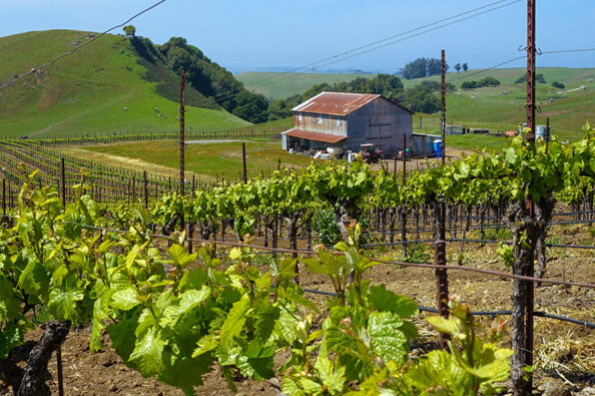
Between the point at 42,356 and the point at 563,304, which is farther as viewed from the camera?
the point at 563,304

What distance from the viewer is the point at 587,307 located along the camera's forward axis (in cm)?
1001

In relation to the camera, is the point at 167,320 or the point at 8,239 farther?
the point at 8,239

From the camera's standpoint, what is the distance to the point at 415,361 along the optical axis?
1.80m

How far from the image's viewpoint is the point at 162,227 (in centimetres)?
1707

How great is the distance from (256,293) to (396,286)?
11255mm

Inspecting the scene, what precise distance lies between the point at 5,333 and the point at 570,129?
6861 centimetres

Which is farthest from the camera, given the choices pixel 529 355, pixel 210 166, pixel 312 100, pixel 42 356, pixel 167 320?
pixel 312 100

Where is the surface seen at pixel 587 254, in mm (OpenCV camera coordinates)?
(7185, 1395, 15570)

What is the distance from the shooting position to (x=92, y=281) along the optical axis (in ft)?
10.5

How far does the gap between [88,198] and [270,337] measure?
224 centimetres

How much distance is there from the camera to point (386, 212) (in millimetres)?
23049

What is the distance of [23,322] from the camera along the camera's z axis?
3954 mm

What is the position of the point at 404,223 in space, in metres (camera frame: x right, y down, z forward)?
(2.71, 0.64, 15.76)

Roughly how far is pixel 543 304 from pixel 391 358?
951 cm

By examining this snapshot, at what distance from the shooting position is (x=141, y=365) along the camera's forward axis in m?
2.32

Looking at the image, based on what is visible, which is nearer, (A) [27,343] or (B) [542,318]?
(A) [27,343]

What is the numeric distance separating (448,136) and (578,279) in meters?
45.3

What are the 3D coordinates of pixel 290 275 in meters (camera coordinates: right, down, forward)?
(-0.03, 0.28, 2.24)

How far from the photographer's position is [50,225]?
3627mm

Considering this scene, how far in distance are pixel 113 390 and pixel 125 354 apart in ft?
17.9

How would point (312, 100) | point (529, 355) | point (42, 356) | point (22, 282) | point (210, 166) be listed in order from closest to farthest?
point (22, 282)
point (42, 356)
point (529, 355)
point (210, 166)
point (312, 100)

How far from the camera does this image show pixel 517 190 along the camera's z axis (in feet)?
25.2
